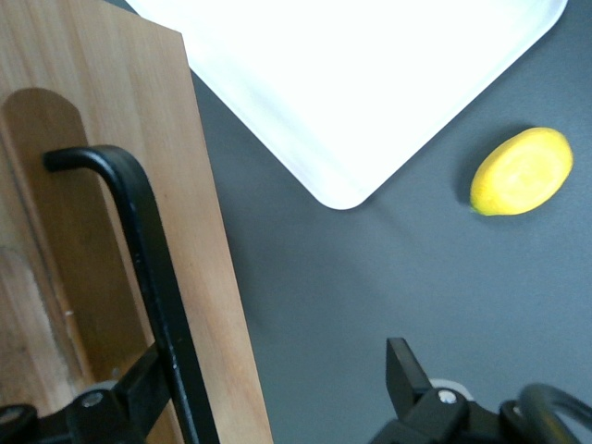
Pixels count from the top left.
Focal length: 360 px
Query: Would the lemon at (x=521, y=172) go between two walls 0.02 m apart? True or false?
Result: False
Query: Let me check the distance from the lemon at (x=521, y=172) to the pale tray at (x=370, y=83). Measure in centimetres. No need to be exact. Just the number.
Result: 15
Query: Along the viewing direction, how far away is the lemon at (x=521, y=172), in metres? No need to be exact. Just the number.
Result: 0.28
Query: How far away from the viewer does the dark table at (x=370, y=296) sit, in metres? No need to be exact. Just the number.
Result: 0.40
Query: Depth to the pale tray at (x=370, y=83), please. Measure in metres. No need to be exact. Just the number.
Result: 0.33
